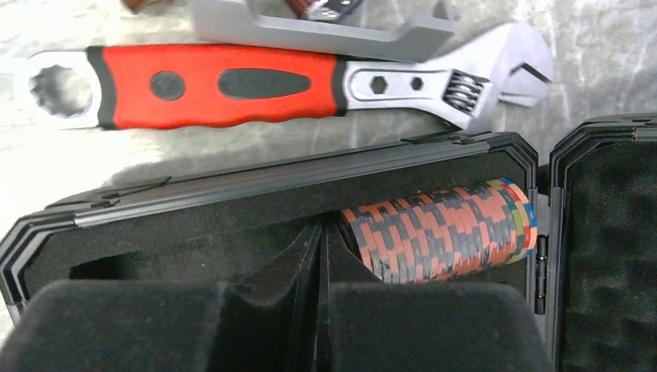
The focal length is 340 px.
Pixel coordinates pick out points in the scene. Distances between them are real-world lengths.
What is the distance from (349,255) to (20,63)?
6.13 inches

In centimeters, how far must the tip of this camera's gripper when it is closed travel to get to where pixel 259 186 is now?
4.1

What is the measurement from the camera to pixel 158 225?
0.369ft

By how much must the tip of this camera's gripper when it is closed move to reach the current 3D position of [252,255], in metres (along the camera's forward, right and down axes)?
(0.007, -0.032, 0.014)

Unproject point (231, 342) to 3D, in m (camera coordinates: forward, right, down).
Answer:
(0.038, -0.012, 0.018)

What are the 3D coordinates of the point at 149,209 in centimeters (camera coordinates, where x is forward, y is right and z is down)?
(11.1, -6.2, 0.8)

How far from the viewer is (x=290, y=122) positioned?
0.558 ft

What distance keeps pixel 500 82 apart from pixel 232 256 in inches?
6.49

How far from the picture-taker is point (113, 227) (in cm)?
10.9

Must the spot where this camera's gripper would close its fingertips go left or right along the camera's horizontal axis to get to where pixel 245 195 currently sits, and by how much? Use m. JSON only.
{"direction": "left", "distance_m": 0.025}

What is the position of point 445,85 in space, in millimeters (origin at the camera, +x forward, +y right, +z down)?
(175, 58, -51)

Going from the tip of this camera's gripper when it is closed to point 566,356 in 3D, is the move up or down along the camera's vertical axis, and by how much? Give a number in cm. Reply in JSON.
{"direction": "down", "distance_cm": 7.3}

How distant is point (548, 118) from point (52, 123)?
26.7cm

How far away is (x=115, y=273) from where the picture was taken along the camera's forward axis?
0.141 meters

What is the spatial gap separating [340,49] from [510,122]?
121mm

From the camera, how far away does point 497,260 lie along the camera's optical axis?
137 mm

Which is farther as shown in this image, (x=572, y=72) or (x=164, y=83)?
(x=572, y=72)

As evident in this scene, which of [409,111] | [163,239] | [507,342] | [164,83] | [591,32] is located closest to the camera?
[507,342]

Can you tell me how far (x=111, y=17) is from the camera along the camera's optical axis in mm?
142

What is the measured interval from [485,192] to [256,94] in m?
0.107

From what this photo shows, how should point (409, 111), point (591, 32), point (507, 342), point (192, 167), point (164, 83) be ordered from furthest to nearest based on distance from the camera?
point (591, 32), point (409, 111), point (192, 167), point (164, 83), point (507, 342)

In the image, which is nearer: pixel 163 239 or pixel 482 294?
pixel 482 294

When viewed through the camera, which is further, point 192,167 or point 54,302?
point 192,167

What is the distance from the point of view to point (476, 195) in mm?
137

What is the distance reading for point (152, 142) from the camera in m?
0.156

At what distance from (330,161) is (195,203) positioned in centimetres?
5.5

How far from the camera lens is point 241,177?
0.437ft
